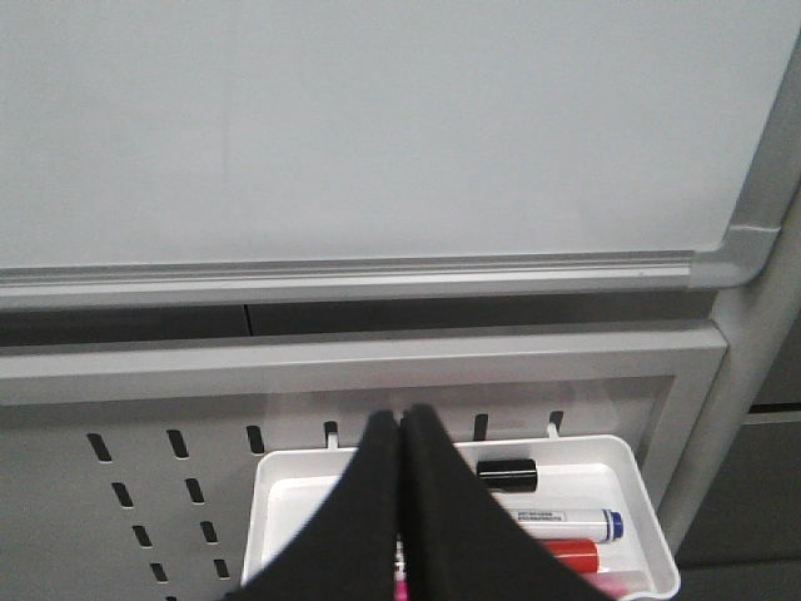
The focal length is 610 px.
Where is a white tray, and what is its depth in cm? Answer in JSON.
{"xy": [631, 467], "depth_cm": 33.9}
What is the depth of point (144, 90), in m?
0.207
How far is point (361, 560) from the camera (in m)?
0.068
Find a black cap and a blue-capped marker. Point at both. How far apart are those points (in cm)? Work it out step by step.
Black cap: pixel (507, 475), depth ≈ 34.3 cm
Blue-capped marker: pixel (563, 517), depth ≈ 32.9 cm
Gap across the image ≈ 3.3 cm
Depth gap = 34.3 − 32.9 = 1.4 cm
Total distance = √(gap across the image² + depth gap²) = √(3.3² + 1.4²) = 3.6 cm
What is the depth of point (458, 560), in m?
0.067
